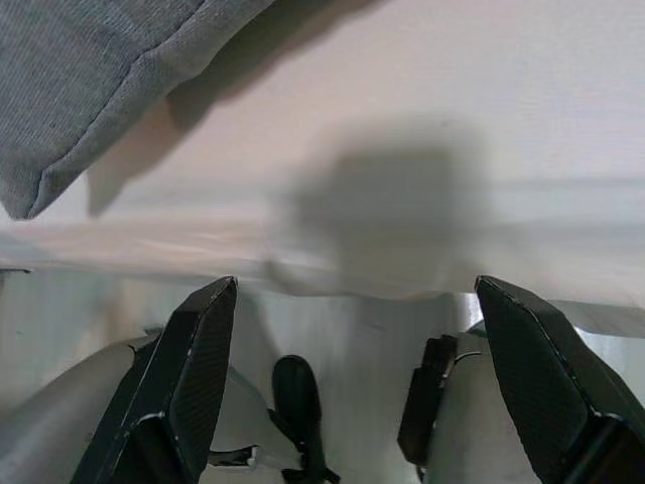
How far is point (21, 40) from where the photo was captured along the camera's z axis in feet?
0.358

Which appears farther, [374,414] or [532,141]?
[374,414]

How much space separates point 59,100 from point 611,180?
0.174 meters

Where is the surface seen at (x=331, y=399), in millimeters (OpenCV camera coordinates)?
(12, 258, 644)

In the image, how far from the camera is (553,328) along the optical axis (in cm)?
8.0

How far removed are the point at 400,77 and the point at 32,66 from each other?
0.116m

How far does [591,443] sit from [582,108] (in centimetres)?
10.8

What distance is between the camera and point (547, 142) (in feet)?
0.454

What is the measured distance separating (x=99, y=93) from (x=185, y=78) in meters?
0.025

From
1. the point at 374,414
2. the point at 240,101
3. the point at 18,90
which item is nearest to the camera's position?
the point at 18,90

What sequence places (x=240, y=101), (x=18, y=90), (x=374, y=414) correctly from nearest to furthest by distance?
1. (x=18, y=90)
2. (x=240, y=101)
3. (x=374, y=414)

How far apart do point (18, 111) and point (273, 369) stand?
63.4 cm

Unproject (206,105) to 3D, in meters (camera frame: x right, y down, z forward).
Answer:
(-0.049, -0.055, 0.170)

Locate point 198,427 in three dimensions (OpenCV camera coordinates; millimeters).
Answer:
(-24, 37, 79)

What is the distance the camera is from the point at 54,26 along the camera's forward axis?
107 millimetres

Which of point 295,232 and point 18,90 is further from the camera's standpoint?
point 295,232

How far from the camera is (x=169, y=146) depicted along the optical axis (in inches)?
7.07

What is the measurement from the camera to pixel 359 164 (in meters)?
0.162

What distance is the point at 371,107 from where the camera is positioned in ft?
0.510

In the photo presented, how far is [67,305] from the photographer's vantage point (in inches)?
33.71

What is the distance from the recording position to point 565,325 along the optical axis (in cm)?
8.2

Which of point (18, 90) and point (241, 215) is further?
point (241, 215)
